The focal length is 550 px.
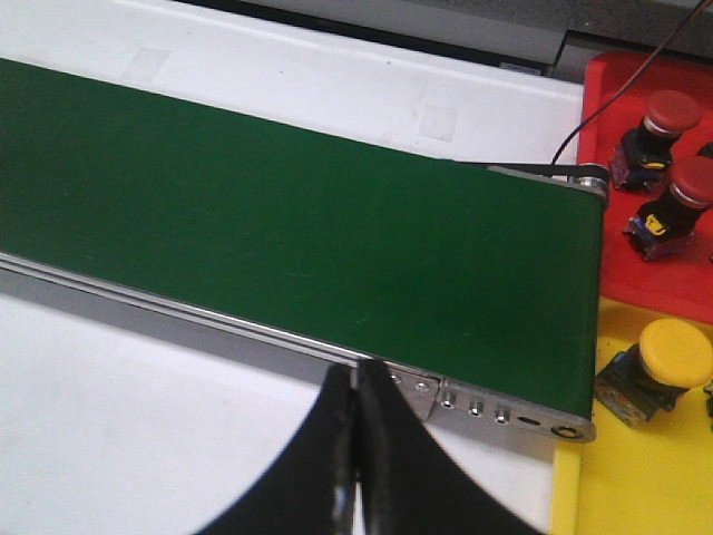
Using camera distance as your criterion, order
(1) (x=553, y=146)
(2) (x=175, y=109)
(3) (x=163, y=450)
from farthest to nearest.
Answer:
(1) (x=553, y=146), (2) (x=175, y=109), (3) (x=163, y=450)

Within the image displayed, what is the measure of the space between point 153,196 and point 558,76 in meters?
0.387

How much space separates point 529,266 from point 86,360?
0.290 meters

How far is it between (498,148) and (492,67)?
0.339 feet

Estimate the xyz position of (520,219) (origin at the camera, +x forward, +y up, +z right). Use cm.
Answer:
(34.4, 2.2, 10.5)

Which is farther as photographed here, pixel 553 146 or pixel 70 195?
pixel 553 146

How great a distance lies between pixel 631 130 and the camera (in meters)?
0.425

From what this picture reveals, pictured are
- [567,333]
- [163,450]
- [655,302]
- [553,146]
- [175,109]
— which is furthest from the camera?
[553,146]

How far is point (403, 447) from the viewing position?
0.079 metres

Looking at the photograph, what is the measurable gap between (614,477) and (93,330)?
0.345 m

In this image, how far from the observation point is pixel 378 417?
88mm

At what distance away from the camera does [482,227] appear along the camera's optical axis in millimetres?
341

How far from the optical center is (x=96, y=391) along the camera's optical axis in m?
0.354

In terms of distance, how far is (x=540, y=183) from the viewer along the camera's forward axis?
0.359 metres

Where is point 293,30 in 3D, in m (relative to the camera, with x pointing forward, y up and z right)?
(0.550, 0.223, -0.059)

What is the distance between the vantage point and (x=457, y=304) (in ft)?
1.024

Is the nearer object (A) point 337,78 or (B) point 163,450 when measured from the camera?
(B) point 163,450

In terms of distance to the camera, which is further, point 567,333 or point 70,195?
point 70,195

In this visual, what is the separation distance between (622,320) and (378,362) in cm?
30.9

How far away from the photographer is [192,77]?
51.5 cm

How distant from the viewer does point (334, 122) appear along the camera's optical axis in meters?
0.486

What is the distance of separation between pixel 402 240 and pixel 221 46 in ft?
1.060

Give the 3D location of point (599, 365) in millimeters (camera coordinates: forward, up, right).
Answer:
(364, -73, 163)
